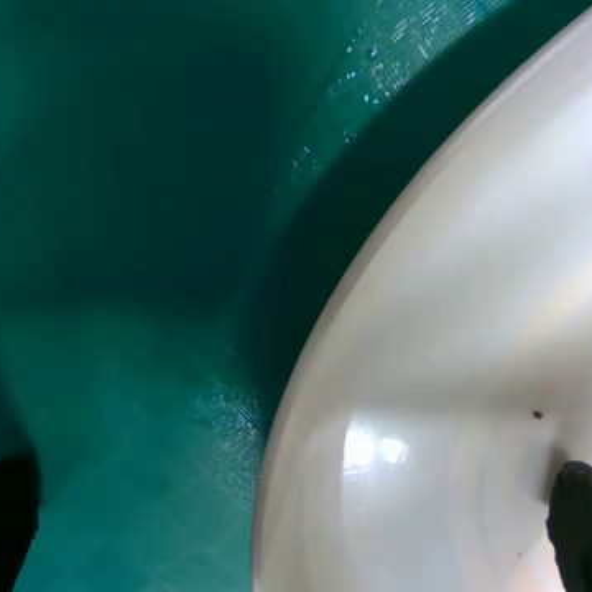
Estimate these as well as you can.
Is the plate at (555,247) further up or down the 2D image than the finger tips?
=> up
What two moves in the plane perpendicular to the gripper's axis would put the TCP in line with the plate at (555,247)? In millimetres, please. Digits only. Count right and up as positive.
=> [44, 41]
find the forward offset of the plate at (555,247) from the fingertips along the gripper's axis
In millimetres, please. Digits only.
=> 12
